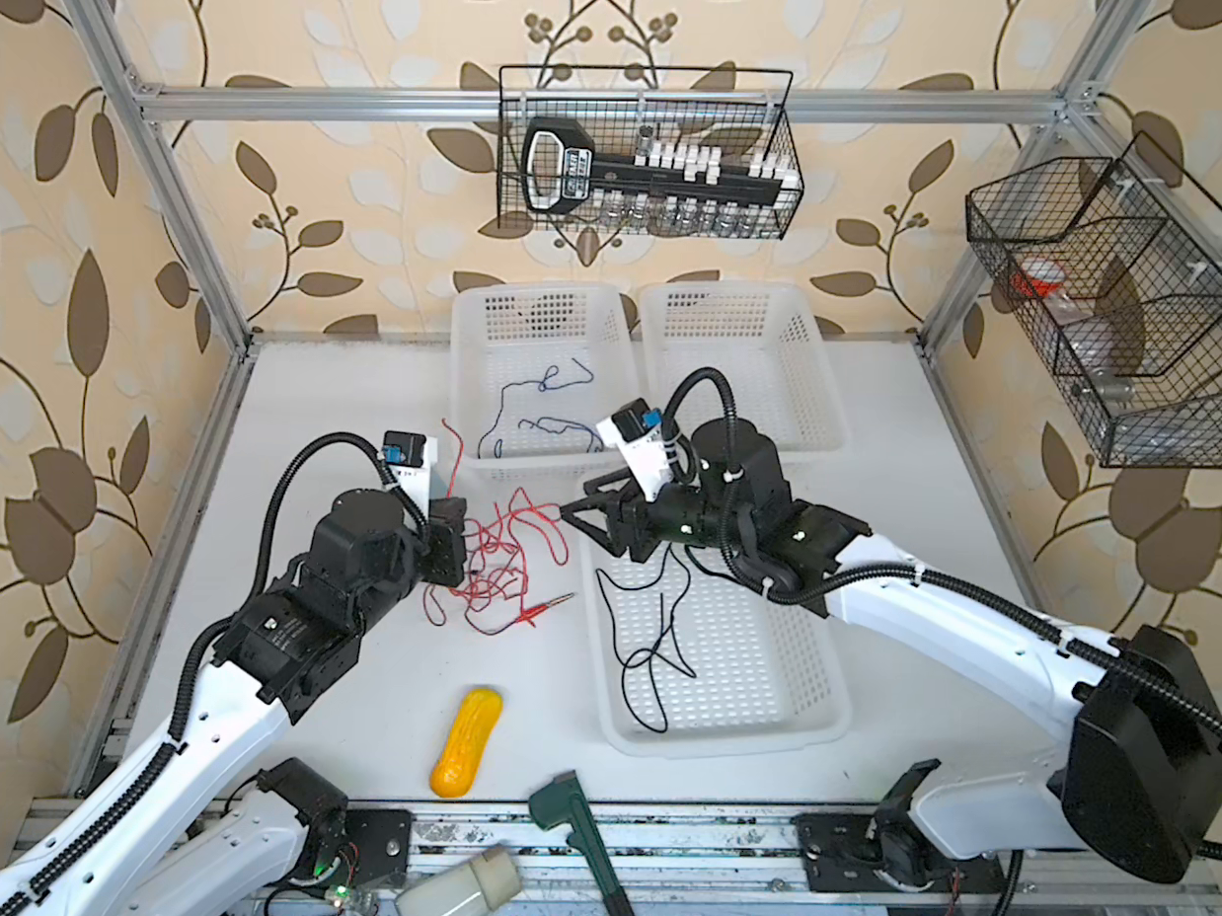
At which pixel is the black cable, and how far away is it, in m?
(665, 621), 0.906 m
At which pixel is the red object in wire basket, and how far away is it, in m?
(1044, 276), 0.817 m
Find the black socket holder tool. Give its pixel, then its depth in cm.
(561, 167), 85.1 cm
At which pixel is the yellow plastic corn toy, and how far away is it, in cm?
(476, 723), 80.3 cm
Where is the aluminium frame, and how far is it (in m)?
(402, 846), 0.752 m
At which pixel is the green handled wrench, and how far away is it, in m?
(562, 801), 0.775 m
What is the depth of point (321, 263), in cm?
114.2
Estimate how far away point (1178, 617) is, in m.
0.791
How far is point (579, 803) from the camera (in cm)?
77.0
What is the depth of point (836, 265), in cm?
113.4
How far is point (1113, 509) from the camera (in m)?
0.883
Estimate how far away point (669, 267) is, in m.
1.141
